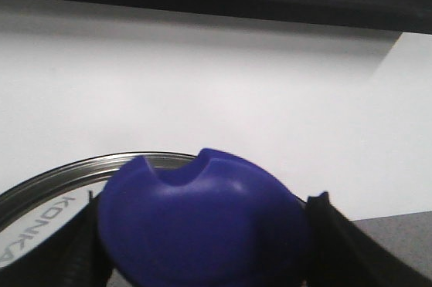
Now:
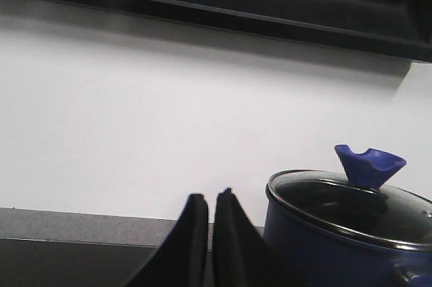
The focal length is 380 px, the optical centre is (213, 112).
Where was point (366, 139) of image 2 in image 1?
[335, 127]
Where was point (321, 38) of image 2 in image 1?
[295, 13]
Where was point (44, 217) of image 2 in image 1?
out of view
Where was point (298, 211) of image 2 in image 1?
out of view
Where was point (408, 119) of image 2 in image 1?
[390, 98]
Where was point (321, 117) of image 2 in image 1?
[279, 107]
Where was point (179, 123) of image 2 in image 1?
[65, 140]
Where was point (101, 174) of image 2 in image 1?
out of view
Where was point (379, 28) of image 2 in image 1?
out of view
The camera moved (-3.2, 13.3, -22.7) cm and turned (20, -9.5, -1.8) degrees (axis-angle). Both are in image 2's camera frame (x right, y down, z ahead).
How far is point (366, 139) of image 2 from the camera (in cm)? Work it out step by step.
Match in image 1: (335, 127)
Lens distortion: small
With the camera's turn undone = (335, 127) rotated by (-20, 9.5, 1.8) degrees = (421, 280)
Shift in y = 280 − 139 = 141 px
Pixels from centre = 280 − 112 = 168 px
Depth = (focal length × move down − pixels from centre × move ahead) / shift = (380 × 13.3 − 168 × (-22.7)) / 141 = (5054 − (-3813.6)) / 141 = 8867.6 / 141 = 62.9 cm
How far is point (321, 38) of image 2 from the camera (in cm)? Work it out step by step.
Match in image 1: (295, 13)
Lens distortion: small
With the camera's turn undone = (295, 13) rotated by (-20, 9.5, 1.8) degrees = (362, 150)
Shift in y = 150 − 38 = 112 px
Pixels from centre = 150 − 112 = 38 px
Depth = (focal length × move down − pixels from centre × move ahead) / shift = (380 × 13.3 − 38 × (-22.7)) / 112 = (5054 − (-862.6)) / 112 = 5916.6 / 112 = 52.8 cm
